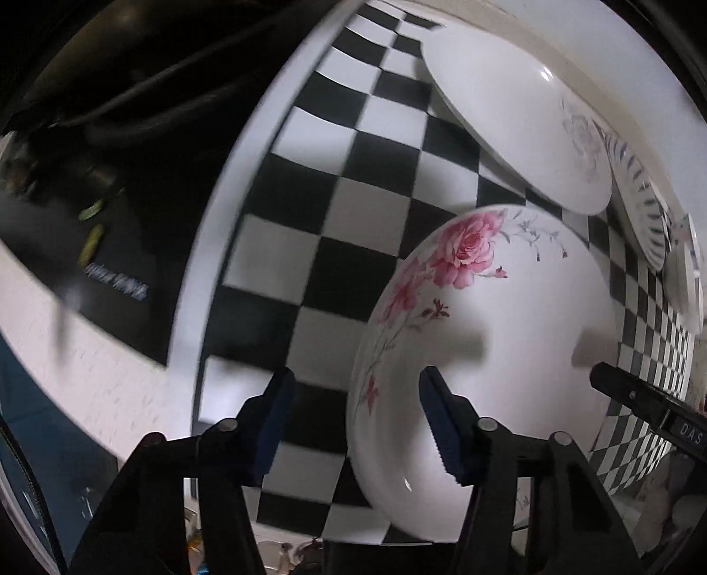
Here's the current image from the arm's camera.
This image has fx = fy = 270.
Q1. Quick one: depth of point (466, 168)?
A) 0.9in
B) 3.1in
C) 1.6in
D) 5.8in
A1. D) 5.8in

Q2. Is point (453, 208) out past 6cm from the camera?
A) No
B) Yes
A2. B) Yes

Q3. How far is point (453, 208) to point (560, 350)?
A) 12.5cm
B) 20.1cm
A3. A) 12.5cm

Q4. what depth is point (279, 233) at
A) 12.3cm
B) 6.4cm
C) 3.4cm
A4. A) 12.3cm

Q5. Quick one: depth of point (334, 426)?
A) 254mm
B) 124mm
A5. B) 124mm

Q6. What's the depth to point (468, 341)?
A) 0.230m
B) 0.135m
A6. B) 0.135m

